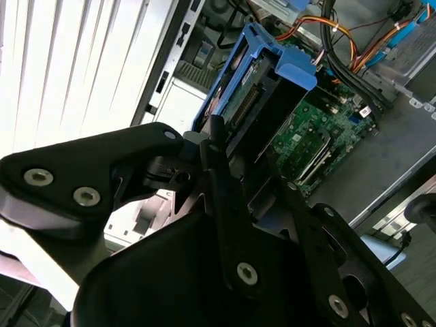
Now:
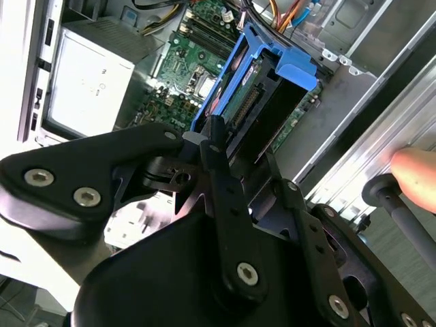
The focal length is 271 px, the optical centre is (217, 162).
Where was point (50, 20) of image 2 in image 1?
[165, 72]
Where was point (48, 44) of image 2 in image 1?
[159, 92]
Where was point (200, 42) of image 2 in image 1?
hidden
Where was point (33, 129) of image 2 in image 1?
hidden
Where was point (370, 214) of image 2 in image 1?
[410, 230]
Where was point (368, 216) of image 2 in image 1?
[408, 232]
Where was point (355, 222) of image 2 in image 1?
[395, 237]
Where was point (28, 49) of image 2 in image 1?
[140, 97]
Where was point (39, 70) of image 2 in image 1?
[145, 113]
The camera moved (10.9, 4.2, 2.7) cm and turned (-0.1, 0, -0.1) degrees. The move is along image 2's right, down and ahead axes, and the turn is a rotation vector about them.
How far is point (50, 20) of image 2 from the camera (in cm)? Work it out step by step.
Same point in image 1: (165, 72)
Lens distortion: small
Without the rotation = (165, 72) rotated by (0.1, 0, 0.1) degrees = (165, 71)
Shift in x = 165 − 50 = 115 px
Pixels from centre = 165 − 217 = -52 px
Depth = (focal length × move right − pixels from centre × move ahead) ÷ shift = (271 × 10.9 − (-52) × 2.7) ÷ 115 = (2953.9 − (-140.4)) ÷ 115 = 3094.3 ÷ 115 = 26.9 cm
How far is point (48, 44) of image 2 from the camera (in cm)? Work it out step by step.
Same point in image 1: (159, 92)
Lens distortion: small
Without the rotation = (159, 92) rotated by (0.1, 0, 0.1) degrees = (159, 91)
Shift in x = 159 − 48 = 111 px
Pixels from centre = 159 − 217 = -58 px
Depth = (focal length × move right − pixels from centre × move ahead) ÷ shift = (271 × 10.9 − (-58) × 2.7) ÷ 111 = (2953.9 − (-156.6)) ÷ 111 = 3110.5 ÷ 111 = 28.0 cm
